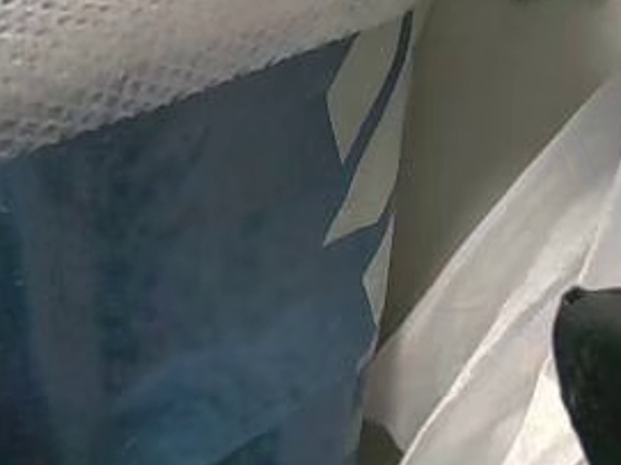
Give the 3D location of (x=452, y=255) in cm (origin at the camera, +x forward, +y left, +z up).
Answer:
(64.1, -9.2, -1.5)

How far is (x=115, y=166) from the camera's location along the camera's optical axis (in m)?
0.330

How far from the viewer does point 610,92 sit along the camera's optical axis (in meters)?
0.504

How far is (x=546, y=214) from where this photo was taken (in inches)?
21.36

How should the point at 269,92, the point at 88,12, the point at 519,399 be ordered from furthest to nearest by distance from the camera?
1. the point at 519,399
2. the point at 269,92
3. the point at 88,12

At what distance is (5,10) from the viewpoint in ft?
0.800

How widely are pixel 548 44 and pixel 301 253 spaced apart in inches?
7.88

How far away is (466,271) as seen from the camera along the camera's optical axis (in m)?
0.587

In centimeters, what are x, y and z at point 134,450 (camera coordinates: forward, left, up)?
(40.7, 7.8, -9.6)

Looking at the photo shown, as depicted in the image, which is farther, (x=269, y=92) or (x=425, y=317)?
(x=425, y=317)

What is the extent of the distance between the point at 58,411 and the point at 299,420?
0.171 metres

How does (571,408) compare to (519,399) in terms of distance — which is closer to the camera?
(571,408)

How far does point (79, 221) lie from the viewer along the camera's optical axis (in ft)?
1.079

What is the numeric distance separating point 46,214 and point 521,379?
0.327 m

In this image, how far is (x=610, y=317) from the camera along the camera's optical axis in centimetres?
9.5

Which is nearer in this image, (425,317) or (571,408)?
(571,408)

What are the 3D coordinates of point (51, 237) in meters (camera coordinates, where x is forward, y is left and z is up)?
(0.321, 0.092, -0.002)

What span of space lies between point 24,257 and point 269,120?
0.414ft

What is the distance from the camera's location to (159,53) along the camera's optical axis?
1.001 ft

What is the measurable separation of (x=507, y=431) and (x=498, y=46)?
22.4cm

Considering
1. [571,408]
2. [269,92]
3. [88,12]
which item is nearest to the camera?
[571,408]

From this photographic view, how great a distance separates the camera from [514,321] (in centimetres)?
55.1

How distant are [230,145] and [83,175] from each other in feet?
0.256
